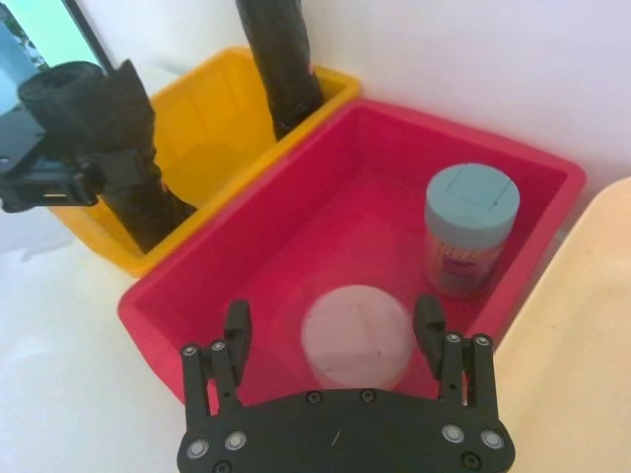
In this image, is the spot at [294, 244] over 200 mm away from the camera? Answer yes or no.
yes

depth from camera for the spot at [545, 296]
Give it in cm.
25.1 cm

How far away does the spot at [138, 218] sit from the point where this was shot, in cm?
27.4 cm

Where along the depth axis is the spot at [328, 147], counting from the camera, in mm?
308 mm

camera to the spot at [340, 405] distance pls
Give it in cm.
11.1 cm

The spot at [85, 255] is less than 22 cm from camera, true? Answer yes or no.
no

